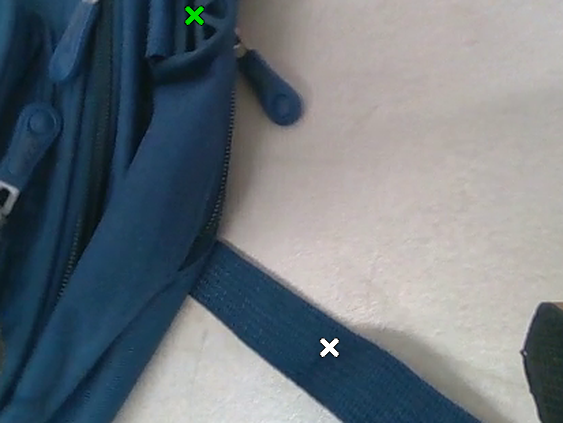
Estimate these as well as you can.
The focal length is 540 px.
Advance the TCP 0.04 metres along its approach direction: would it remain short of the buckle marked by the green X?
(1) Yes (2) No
(1) Yes
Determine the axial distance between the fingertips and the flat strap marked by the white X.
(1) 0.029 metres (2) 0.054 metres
(2) 0.054 metres
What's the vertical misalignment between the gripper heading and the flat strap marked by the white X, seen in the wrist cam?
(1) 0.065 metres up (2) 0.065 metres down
(2) 0.065 metres down
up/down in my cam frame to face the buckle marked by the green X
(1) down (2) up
(2) up
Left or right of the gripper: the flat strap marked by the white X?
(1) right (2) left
(1) right
